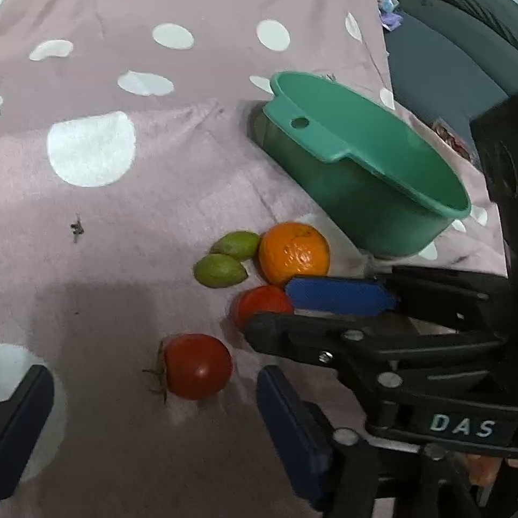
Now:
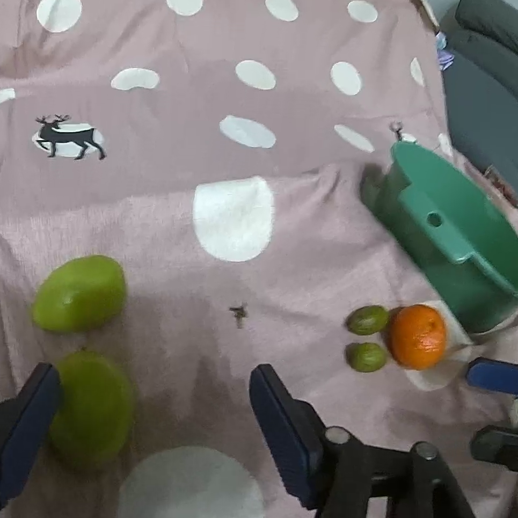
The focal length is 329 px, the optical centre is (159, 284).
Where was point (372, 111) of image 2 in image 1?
[302, 66]
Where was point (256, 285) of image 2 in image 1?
[106, 207]
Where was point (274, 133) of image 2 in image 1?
[173, 83]
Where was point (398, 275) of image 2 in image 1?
[270, 193]
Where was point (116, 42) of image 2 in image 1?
[37, 18]
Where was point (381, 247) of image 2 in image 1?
[253, 166]
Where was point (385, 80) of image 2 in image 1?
[317, 37]
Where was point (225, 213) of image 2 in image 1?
[81, 144]
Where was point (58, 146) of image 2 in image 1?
out of view
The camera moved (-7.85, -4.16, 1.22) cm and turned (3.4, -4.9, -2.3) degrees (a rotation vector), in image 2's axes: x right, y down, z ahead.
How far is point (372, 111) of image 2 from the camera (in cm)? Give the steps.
Match in image 1: (302, 66)
Lens distortion: too large to triangulate
Depth by eye ≈ 46.3 cm
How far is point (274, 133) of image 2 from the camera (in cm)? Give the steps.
Match in image 1: (173, 83)
Lens distortion: too large to triangulate
Depth by eye ≈ 34.8 cm
